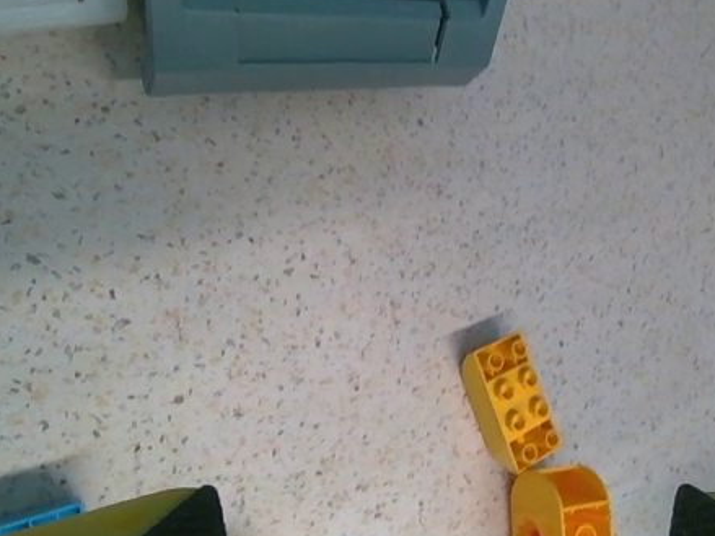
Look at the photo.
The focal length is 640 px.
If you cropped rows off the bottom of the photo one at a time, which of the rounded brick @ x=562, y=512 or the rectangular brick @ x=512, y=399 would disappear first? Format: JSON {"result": "the rounded brick"}
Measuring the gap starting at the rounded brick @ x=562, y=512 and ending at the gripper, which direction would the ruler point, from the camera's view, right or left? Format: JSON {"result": "left"}
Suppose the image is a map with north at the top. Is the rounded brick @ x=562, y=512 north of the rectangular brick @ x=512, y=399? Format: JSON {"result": "no"}
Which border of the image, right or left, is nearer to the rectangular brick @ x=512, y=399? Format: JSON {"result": "right"}
